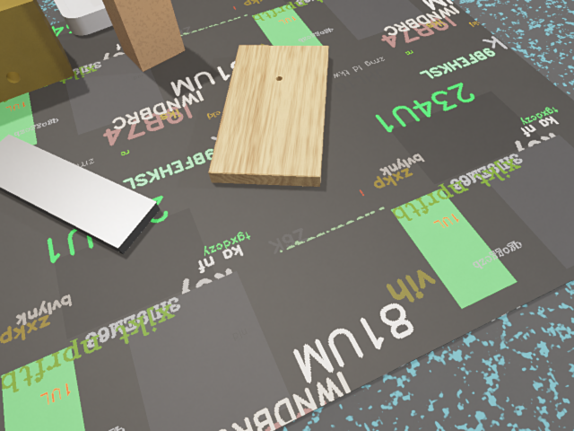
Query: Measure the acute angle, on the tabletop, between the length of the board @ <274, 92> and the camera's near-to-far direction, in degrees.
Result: around 10°
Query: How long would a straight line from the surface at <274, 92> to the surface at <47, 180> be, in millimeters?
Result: around 153 mm
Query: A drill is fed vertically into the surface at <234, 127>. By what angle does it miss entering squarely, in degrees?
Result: around 0°
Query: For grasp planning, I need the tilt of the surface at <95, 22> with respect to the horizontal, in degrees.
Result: around 90°
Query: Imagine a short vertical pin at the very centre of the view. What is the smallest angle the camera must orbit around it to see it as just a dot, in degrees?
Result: around 33°
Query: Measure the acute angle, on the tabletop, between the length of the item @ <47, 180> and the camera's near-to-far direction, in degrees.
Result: around 57°
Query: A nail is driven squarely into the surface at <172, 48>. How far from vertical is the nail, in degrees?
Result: around 90°
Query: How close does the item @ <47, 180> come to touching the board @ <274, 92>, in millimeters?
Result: around 34 mm
